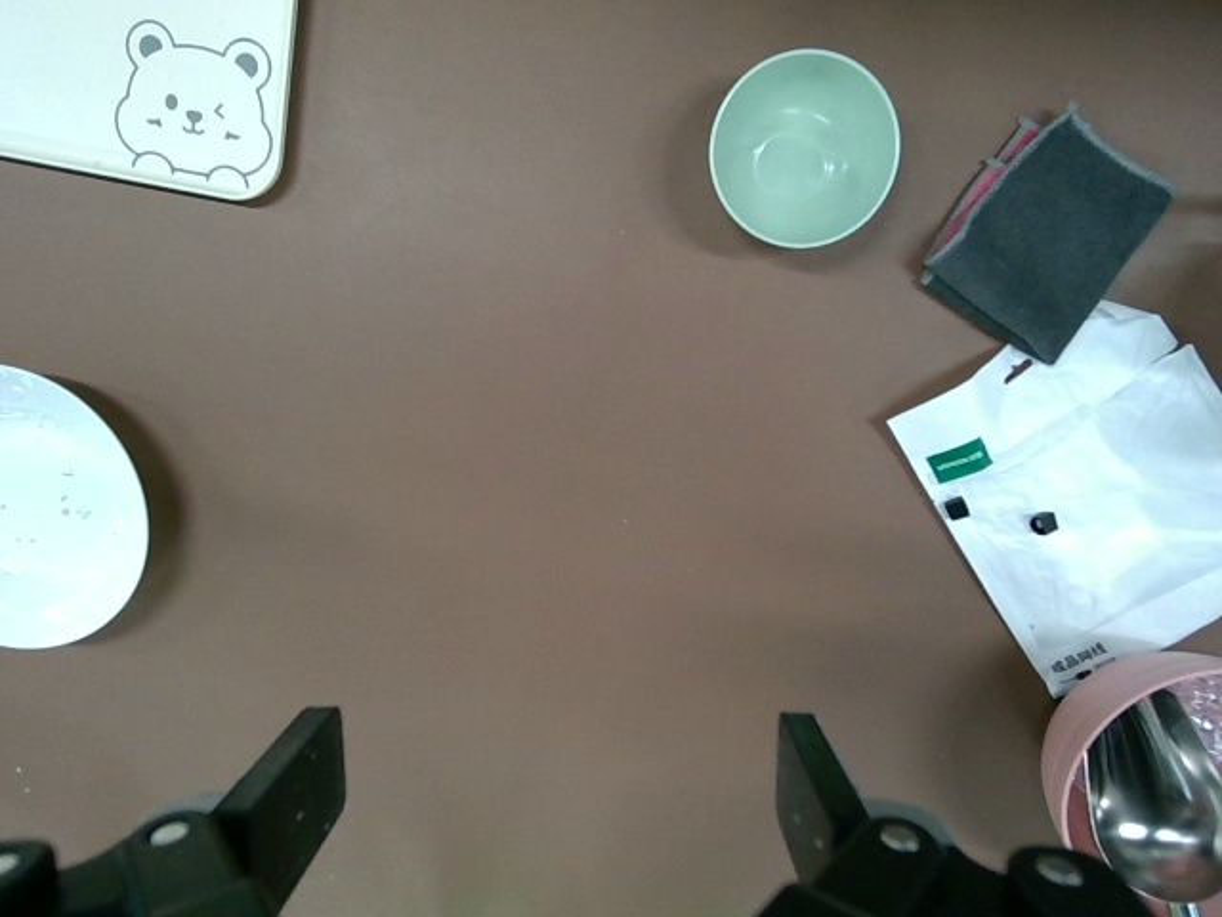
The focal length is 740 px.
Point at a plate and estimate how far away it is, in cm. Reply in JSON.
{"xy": [73, 511], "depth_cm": 58.2}
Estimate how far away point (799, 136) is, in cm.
50.5
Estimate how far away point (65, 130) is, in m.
0.537
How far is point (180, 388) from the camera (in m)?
0.572
